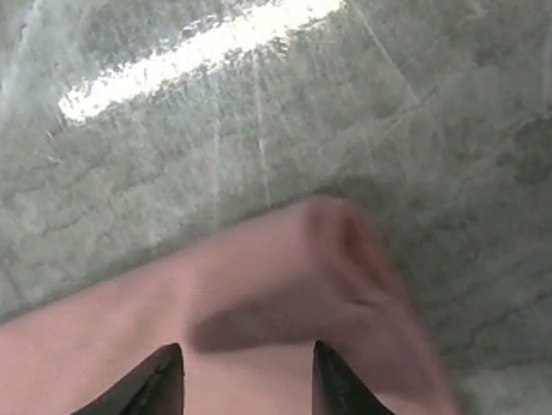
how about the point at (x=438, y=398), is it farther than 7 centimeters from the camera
yes
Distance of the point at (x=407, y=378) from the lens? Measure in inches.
5.7 inches
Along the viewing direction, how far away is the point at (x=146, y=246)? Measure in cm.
16.1 centimeters
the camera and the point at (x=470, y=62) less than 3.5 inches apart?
no
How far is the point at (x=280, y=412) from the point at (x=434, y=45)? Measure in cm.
9.1 centimeters
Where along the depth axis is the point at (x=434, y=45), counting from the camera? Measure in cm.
12.2 centimeters
